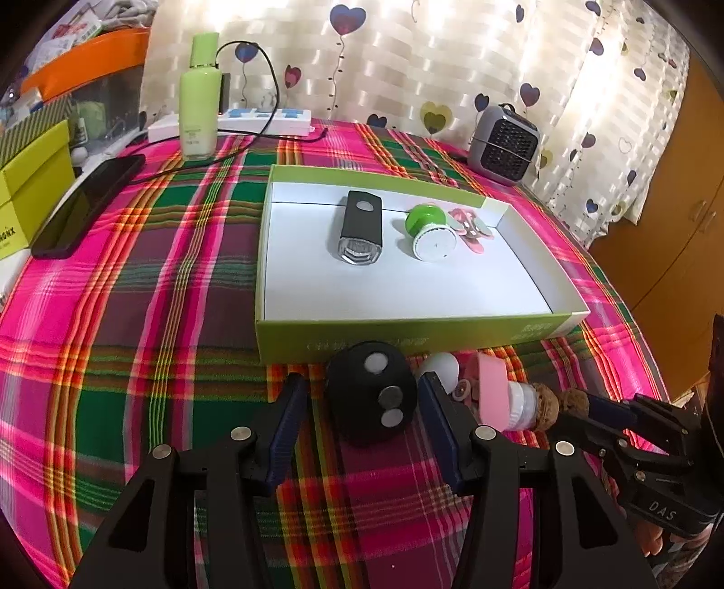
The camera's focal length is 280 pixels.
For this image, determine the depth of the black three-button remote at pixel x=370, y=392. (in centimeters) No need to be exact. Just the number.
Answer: 11
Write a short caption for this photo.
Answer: Robot grippers working at a cluttered table
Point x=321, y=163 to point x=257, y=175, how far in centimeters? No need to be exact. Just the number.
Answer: 7
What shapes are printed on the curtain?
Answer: Hearts on strings, like balloons
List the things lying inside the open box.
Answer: Black and clear item, green and white item, pink and silver item
